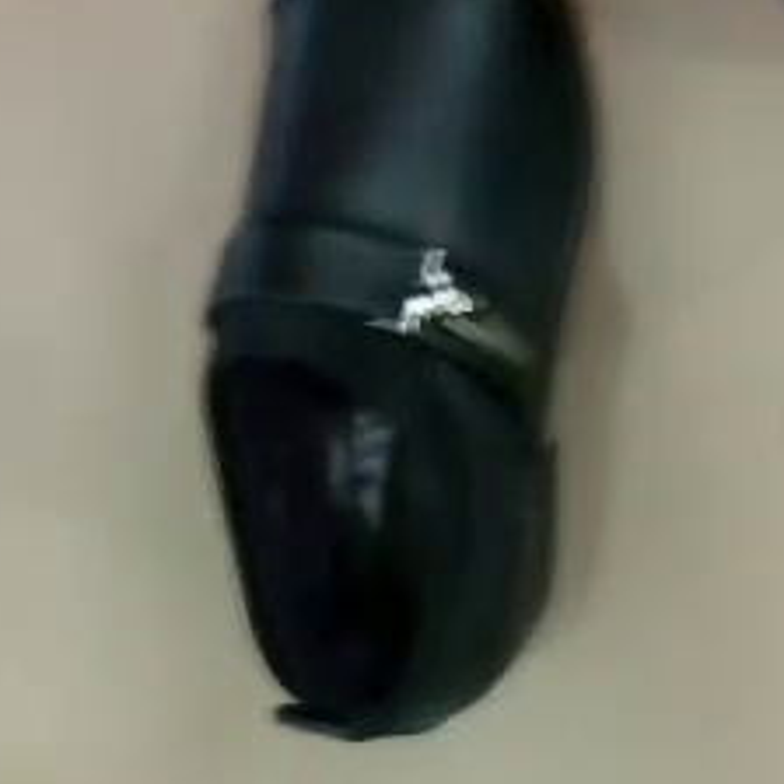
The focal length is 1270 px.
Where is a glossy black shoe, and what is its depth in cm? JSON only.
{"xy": [400, 253], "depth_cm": 30.8}
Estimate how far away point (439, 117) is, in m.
0.316
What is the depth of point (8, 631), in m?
0.518
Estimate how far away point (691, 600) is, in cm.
37.7
